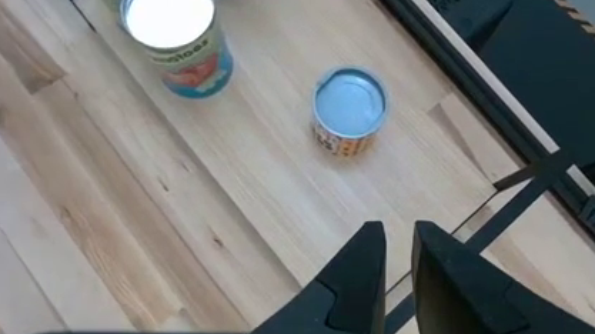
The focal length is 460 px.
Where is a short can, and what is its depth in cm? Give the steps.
Location: (351, 96)
Edges: (314, 112), (385, 112)
Size in the image = 385 - 314 = 71 px
Actual size ≈ 6.0 cm
Distance = focal length · actual size / size in the image = 460 · 6.0 / 71 = 38.9 cm
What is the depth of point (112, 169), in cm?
45.1
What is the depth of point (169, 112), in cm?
43.1
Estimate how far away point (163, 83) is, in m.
0.437
